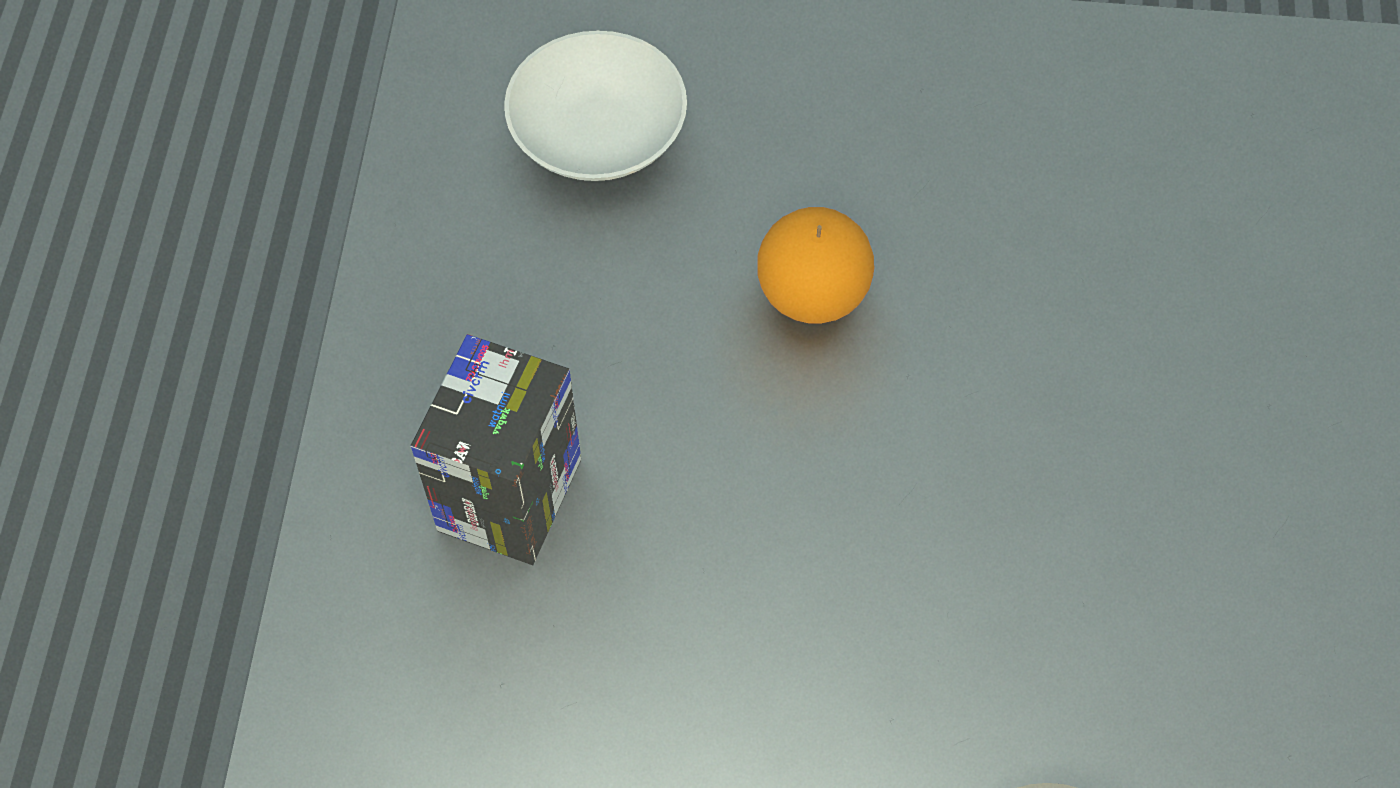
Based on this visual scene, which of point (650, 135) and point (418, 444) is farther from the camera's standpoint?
point (650, 135)

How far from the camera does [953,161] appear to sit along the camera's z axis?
49.12 inches

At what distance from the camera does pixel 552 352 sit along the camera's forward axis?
117.8 cm

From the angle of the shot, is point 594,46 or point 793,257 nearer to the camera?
point 793,257

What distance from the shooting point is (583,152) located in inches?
49.07

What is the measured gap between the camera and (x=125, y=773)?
1.702 meters

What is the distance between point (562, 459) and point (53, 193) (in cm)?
113.7

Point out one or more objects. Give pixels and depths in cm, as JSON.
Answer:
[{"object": "bowl", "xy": [595, 105], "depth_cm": 126.5}]

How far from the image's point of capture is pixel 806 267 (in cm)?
113.3

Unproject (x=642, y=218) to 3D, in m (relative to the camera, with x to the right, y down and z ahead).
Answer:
(-0.038, -0.117, 1.226)

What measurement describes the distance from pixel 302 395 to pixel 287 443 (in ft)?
0.184

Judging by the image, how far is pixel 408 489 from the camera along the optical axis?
1132 millimetres

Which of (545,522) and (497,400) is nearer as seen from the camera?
(497,400)

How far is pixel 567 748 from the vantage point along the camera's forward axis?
1.055 metres

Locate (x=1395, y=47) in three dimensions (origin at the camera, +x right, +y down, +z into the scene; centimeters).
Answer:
(49.0, -24.4, 129.3)

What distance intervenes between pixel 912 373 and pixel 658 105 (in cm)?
26.1

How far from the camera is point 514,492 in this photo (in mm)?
1017

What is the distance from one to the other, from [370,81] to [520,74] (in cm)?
88.2
